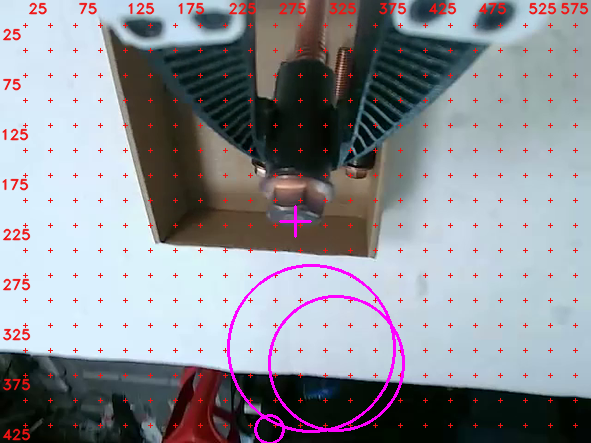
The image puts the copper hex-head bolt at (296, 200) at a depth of 120 mm.
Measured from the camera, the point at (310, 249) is 273 mm away.
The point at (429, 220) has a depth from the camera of 302 mm.
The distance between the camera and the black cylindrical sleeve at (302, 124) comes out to 124 mm.
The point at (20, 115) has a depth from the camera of 305 mm.
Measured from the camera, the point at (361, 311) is 359 mm away.
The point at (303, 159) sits 120 mm from the camera.
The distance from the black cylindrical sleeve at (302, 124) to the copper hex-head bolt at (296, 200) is 24 mm.
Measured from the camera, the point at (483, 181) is 280 mm away.
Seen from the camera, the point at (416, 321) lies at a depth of 356 mm.
